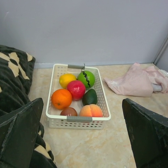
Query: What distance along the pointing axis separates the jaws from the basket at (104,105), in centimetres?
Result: 18.0 centimetres
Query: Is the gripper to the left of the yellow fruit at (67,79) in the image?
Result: no
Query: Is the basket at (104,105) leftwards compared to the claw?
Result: no
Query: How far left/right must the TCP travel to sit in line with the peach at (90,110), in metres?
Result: right 0.027 metres
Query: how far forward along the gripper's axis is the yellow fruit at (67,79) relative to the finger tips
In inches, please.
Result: 12.3 inches
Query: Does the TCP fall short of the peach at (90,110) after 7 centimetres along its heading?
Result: yes
